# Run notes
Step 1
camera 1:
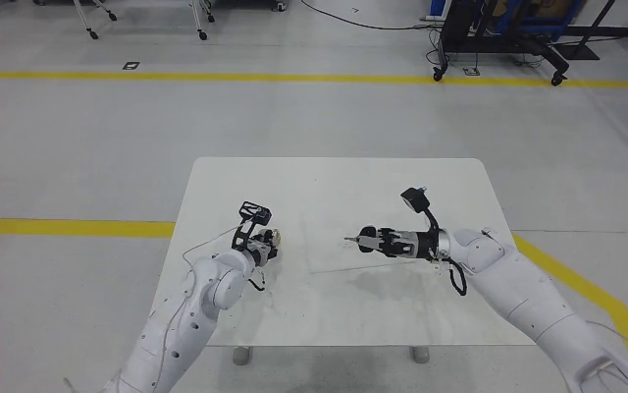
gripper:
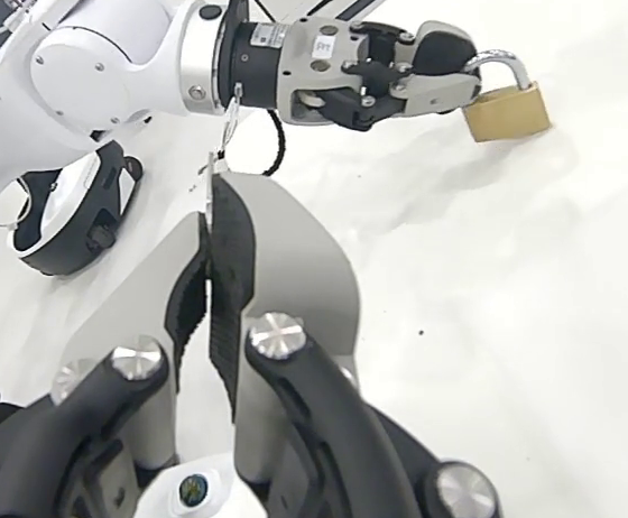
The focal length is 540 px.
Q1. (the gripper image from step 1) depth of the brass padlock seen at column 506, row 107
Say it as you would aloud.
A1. Thirty-six centimetres.

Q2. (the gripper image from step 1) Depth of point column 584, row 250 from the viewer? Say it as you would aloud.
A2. Thirty-one centimetres.

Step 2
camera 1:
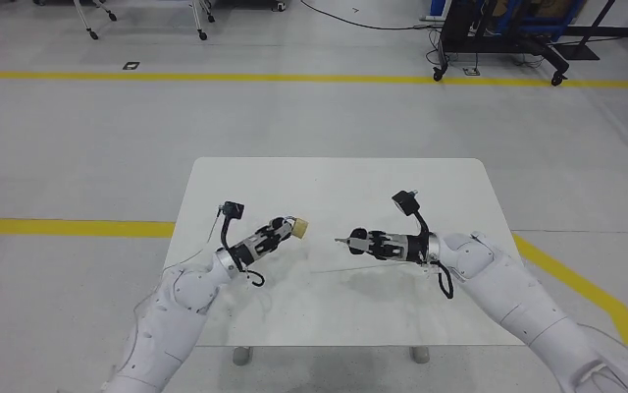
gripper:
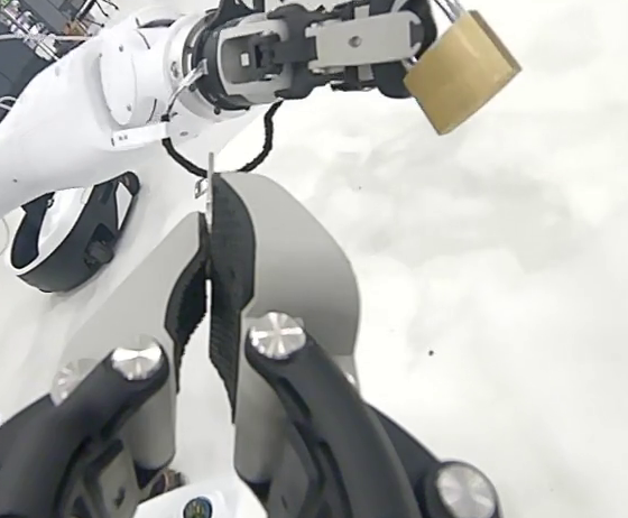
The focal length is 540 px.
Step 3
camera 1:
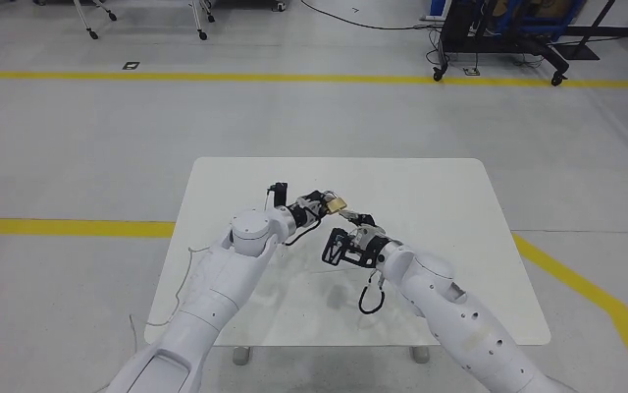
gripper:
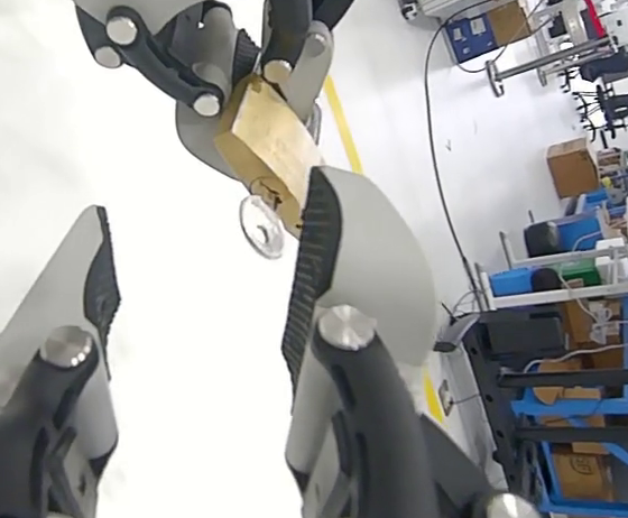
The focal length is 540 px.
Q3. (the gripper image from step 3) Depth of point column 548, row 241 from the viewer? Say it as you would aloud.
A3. Four hundred thirty-five centimetres.

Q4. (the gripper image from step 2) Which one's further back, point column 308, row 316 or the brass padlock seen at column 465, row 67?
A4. The brass padlock seen at column 465, row 67.

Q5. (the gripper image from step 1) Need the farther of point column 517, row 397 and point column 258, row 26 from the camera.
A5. Point column 258, row 26.

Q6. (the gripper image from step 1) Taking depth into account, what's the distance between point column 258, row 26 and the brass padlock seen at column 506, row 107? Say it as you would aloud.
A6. Sixteen centimetres.

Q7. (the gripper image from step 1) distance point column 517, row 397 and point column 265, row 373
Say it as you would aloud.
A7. Twenty-three centimetres.

